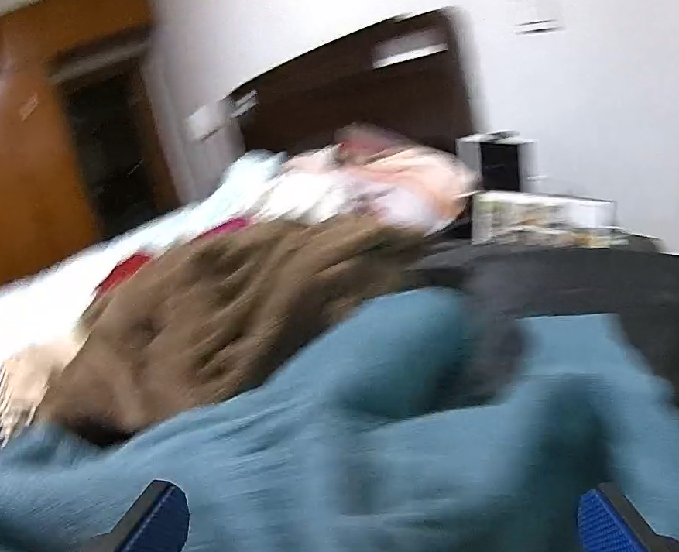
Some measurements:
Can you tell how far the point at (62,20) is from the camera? The depth is 2.81m.
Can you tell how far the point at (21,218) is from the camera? The depth is 2.92m.
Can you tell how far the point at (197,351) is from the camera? The depth is 0.33m.
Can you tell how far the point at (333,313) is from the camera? The depth is 0.35m.
